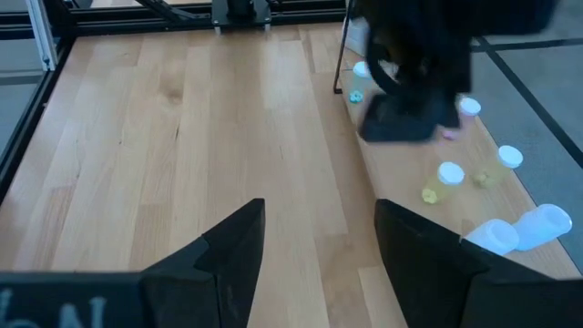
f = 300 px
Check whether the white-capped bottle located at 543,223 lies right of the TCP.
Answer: Yes
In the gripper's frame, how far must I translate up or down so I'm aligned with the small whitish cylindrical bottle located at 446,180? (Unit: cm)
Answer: Move the gripper 8.0 cm down.
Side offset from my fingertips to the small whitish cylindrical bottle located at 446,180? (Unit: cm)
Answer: Should be 16.0 cm to the right.
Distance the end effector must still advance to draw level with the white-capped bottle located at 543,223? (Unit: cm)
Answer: The white-capped bottle located at 543,223 is 15.8 cm ahead.
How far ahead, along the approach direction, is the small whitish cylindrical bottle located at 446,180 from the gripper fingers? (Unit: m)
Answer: 0.197 m.
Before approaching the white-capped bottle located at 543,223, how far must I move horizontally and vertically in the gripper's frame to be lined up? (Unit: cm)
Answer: It's 24.5 cm to the right and 10.9 cm down in the gripper's frame.
